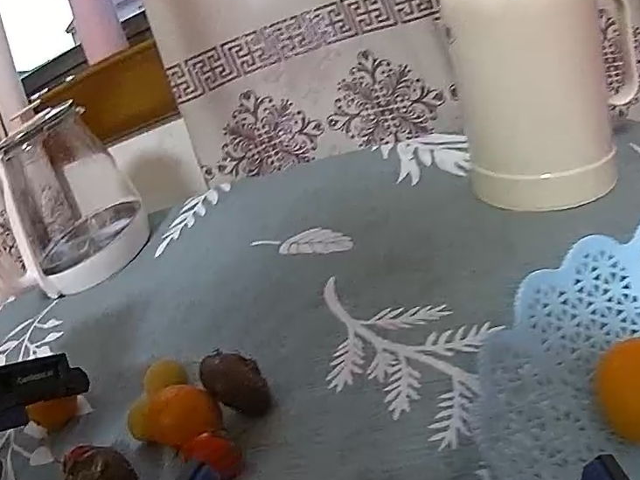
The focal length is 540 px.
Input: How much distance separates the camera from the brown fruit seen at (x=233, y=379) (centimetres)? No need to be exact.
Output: ~27 centimetres
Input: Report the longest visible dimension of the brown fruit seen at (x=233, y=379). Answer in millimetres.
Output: ~44 millimetres
